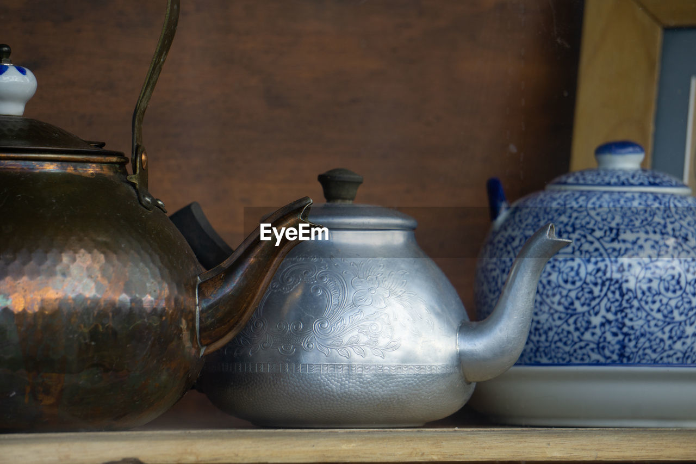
In the real scene, the copper spout at <242, 280> and the curved metal spout at <507, 313> are separated by 16.0 centimeters, point to point.
Measured from the camera, the curved metal spout at <507, 313> is 67.8 centimeters away.
Measured from the camera, the closer of the spot at pixel <520, 73> and the spot at pixel <101, 286> is the spot at pixel <101, 286>.
Of the copper spout at <242, 280> and the spot at pixel <94, 15>, the one in front from the camera's view is the copper spout at <242, 280>.
A straight line from the aluminum teapot at <368, 328> to the spot at pixel <520, 73> would be 34.1 centimeters long.
Checking the aluminum teapot at <368, 328> against the spot at pixel <563, 191>, the farther from the camera turns out to be the spot at pixel <563, 191>.
The vector from the spot at pixel <101, 286> to the spot at pixel <563, 191> has a length of 33.4 centimeters.
